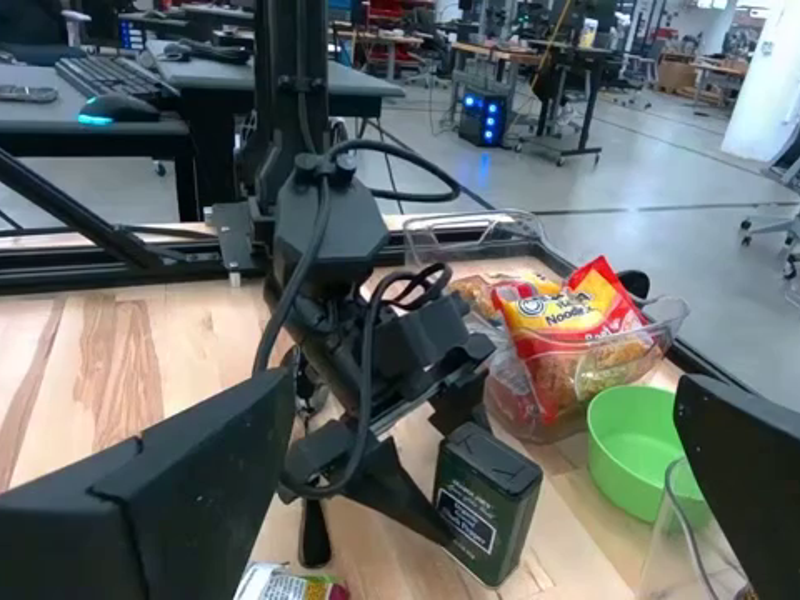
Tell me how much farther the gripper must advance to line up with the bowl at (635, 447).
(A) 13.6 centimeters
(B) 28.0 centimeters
B
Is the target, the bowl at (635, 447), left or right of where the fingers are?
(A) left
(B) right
B
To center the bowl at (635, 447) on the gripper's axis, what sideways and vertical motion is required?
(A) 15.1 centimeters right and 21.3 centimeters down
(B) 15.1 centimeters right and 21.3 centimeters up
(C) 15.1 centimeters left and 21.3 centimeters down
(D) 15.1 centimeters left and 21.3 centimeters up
A
